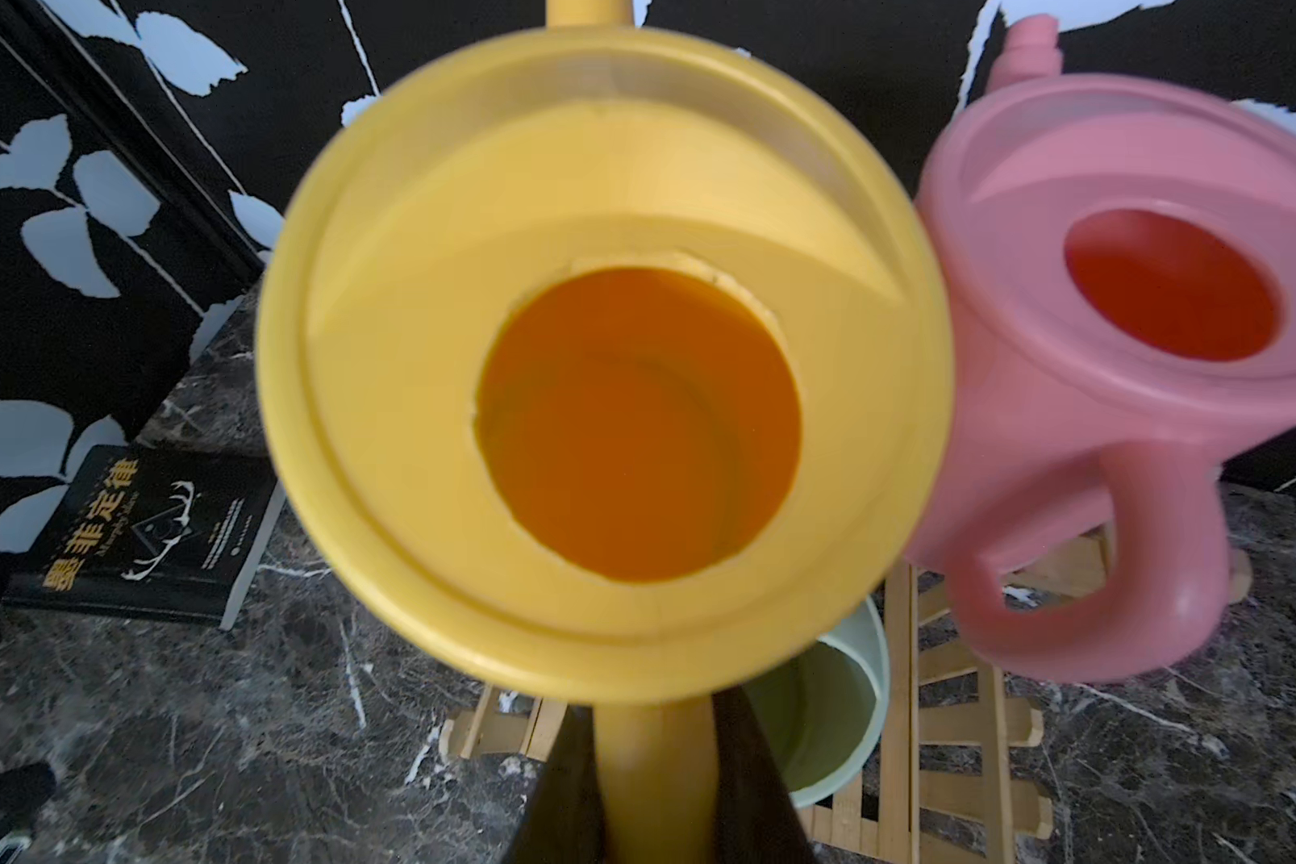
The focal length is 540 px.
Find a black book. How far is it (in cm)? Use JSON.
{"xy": [152, 543], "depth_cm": 49.4}
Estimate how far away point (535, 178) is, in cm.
7.4
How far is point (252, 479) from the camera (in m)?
0.52
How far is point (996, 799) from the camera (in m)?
0.27
